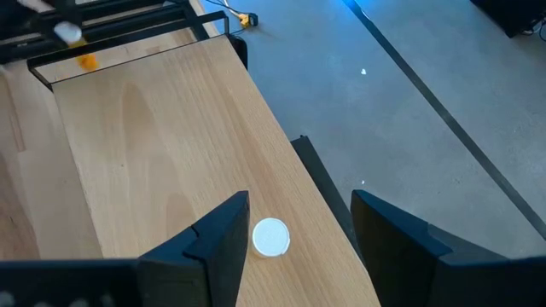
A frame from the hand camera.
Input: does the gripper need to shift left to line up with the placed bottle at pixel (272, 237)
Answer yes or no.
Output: Yes
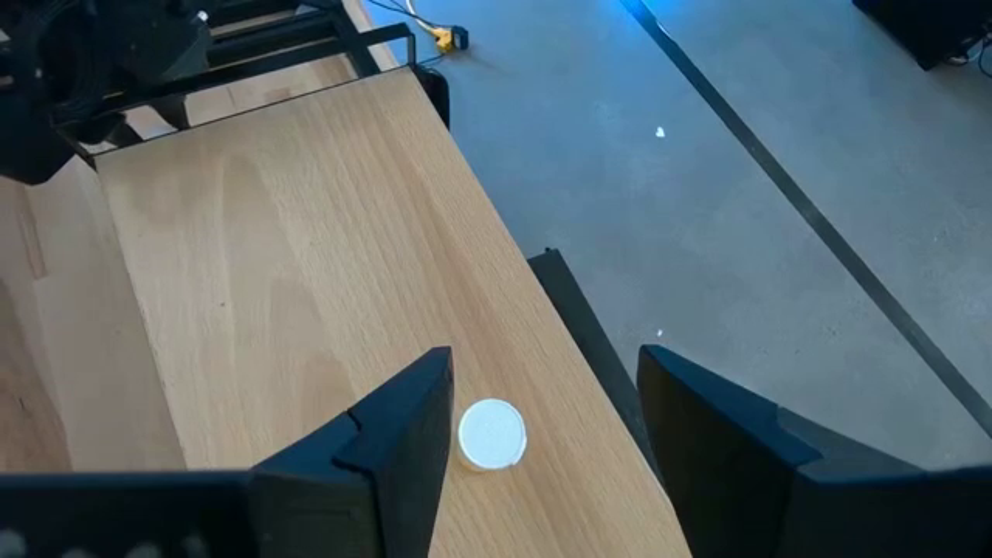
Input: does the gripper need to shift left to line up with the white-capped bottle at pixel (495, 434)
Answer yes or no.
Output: Yes
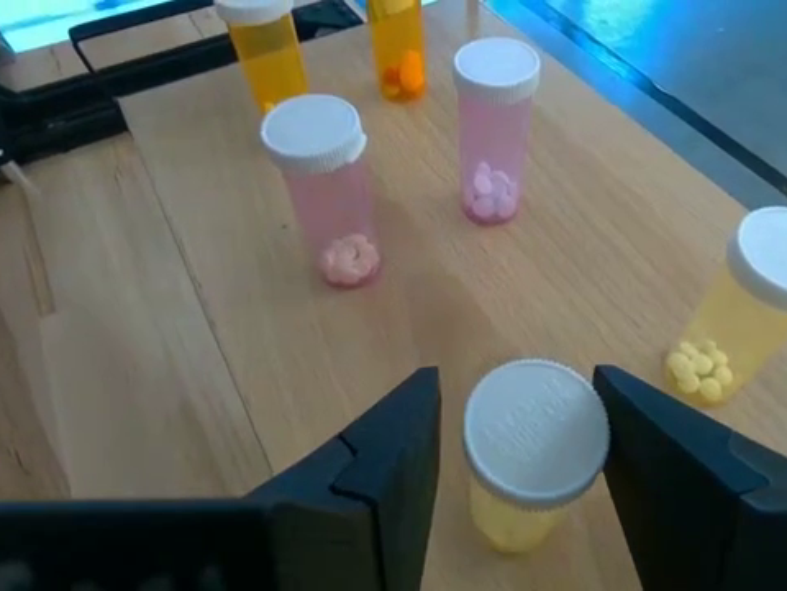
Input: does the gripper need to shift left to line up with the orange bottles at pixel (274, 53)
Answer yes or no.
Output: Yes
